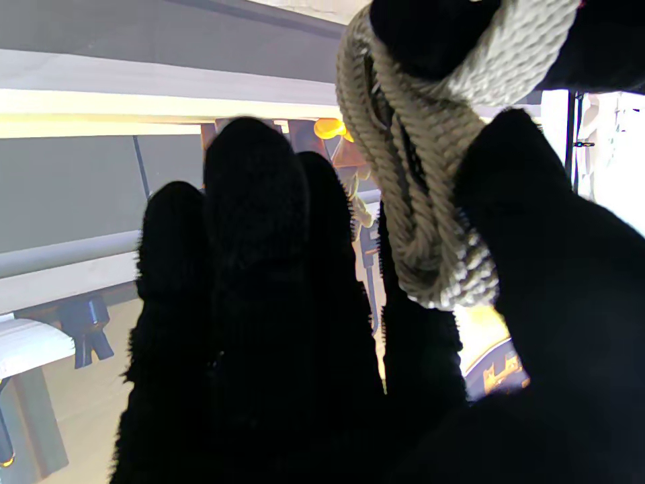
the point at x=334, y=99 distance from lens (centimeters) ... 50.7
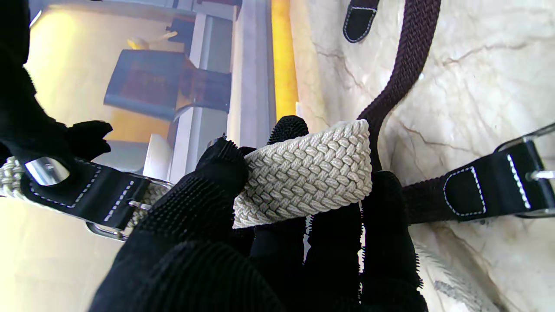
the point at x=279, y=24 distance from lens (centimeters) ... 70.1
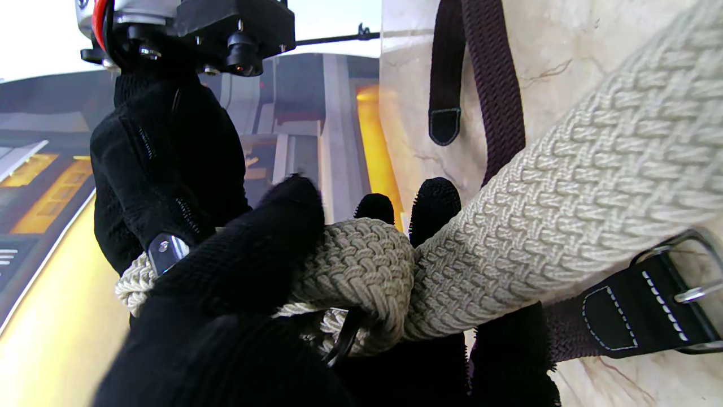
the point at x=203, y=64 distance from lens (centimeters) ... 17.3
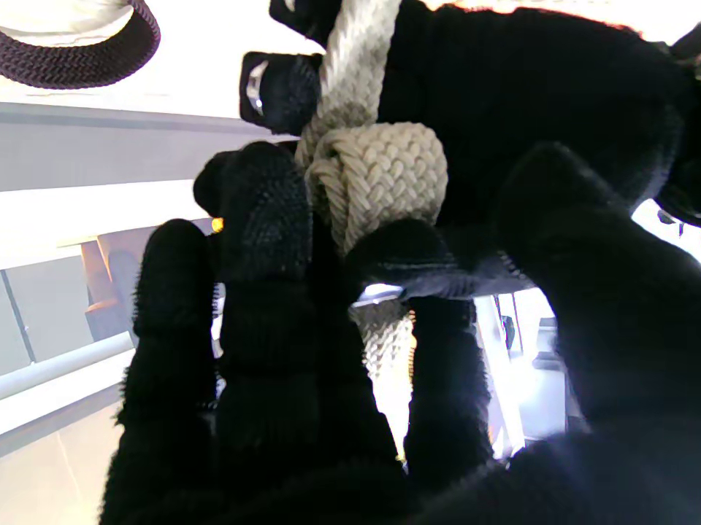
the point at x=64, y=115 distance from lens (centimeters) ... 39.7
